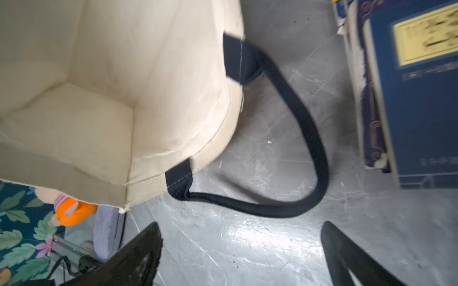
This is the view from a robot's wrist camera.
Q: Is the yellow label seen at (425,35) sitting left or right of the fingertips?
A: right
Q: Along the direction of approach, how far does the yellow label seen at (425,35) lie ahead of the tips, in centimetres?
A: 7.9 cm
